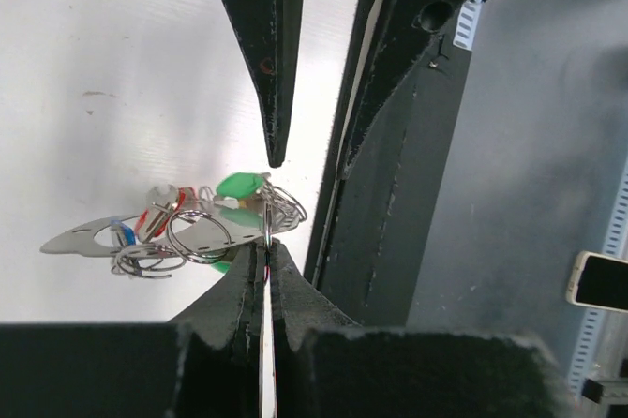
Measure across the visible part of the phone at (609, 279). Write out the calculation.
Physical size ~ 7.8 cm
Edges: (602, 309), (614, 259)
Apparent size = sqrt((614 - 602)**2 + (309 - 259)**2) = 51 px
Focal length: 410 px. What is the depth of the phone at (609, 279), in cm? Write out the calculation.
Depth = focal length * physical size / apparent size = 410 * 7.8 / 51 = 62.7 cm
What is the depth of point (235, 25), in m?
0.12
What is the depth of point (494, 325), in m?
0.55
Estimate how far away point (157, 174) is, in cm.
37.7
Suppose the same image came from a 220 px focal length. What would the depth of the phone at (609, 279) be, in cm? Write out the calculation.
Depth = focal length * physical size / apparent size = 220 * 7.8 / 51 = 33.6 cm
